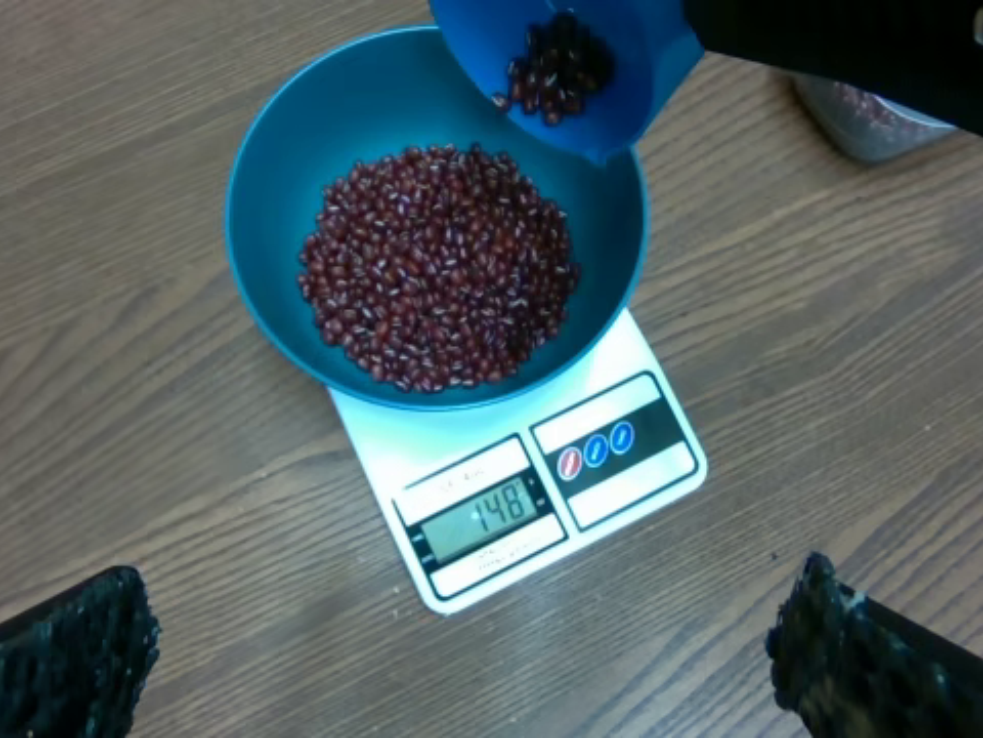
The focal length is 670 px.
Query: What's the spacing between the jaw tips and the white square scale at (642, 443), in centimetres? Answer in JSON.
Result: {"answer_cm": 24.6}
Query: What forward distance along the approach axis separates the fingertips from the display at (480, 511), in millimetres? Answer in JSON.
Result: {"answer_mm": 185}
